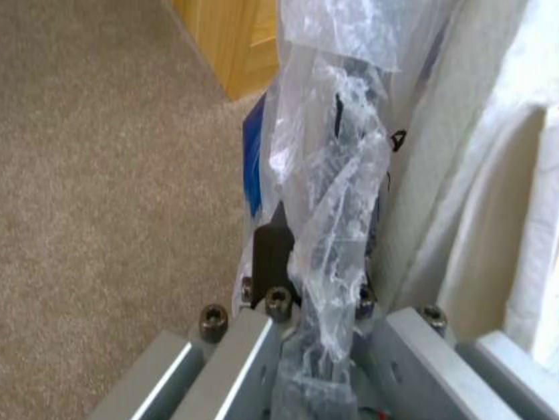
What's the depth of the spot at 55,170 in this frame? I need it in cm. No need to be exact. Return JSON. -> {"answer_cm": 44}
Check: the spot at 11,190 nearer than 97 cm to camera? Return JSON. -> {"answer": true}
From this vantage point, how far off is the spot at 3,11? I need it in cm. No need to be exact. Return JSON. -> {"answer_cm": 50}
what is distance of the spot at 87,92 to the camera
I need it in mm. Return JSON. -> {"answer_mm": 505}
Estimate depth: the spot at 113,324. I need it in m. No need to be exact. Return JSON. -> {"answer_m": 0.39}
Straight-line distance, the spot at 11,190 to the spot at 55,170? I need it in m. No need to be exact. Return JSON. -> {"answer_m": 0.06}
